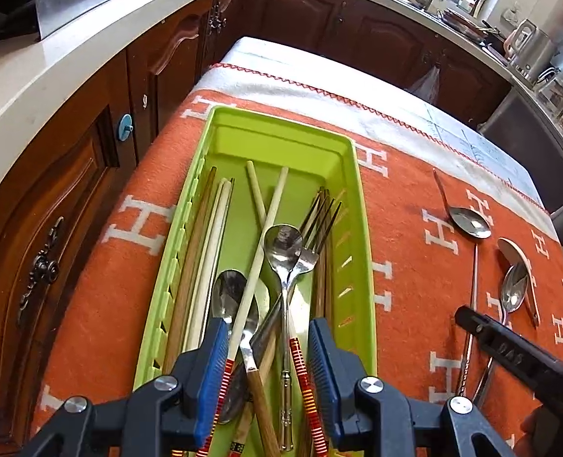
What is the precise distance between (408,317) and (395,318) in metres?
0.013

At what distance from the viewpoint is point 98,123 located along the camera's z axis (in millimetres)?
276

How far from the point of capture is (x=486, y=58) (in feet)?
2.767

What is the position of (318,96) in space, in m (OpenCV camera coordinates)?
(0.049, -0.170, 0.360)

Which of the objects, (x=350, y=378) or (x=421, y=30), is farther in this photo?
(x=421, y=30)

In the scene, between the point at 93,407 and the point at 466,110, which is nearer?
the point at 93,407

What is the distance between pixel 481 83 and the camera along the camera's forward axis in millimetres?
939

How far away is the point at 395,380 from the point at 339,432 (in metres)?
0.149

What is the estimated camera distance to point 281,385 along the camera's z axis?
0.516 ft

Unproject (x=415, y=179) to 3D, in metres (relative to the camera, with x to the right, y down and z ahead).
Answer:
(0.153, -0.058, 0.319)

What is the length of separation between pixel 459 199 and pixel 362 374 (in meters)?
0.328

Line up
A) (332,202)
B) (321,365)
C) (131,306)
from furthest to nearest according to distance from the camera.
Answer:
(332,202) → (131,306) → (321,365)

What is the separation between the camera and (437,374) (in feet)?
0.639

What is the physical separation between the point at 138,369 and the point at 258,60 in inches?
16.31

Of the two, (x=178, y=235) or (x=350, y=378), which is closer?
(x=350, y=378)

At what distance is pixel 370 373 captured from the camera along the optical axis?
13.7cm

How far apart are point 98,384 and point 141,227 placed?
0.110 metres

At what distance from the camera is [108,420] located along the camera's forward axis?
0.194 ft

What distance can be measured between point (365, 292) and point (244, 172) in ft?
0.459

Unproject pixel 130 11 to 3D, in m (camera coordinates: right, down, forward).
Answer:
(-0.141, -0.218, 0.211)

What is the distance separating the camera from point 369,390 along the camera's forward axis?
2.80 inches

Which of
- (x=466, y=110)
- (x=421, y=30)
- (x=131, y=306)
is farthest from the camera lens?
(x=466, y=110)

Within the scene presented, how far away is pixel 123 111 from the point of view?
323 millimetres
